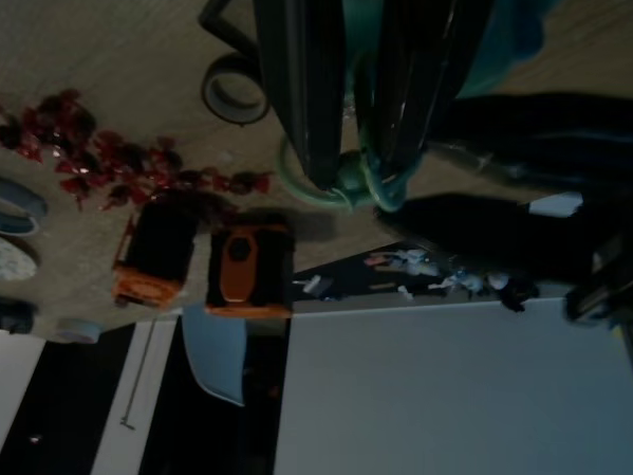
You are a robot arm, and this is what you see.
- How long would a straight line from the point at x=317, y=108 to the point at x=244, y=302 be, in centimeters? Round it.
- 34cm or so.
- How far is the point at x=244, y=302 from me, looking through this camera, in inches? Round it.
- About 16in.
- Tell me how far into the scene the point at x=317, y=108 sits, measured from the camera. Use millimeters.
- 73mm or so.
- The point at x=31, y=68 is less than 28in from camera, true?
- Yes.
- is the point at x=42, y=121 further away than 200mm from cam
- Yes.
